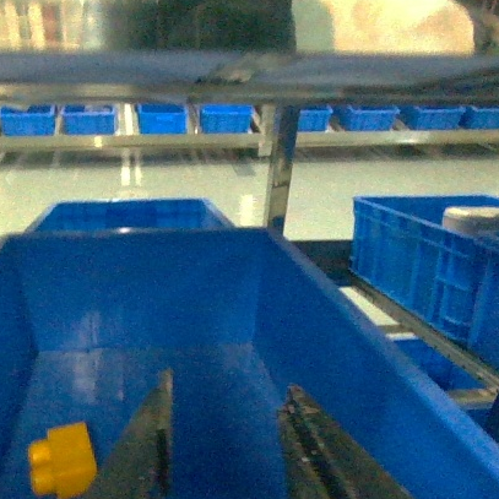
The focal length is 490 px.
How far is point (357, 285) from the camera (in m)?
1.092
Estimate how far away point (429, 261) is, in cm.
79.9
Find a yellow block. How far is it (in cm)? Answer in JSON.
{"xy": [60, 462], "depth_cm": 44.3}
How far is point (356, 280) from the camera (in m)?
1.089
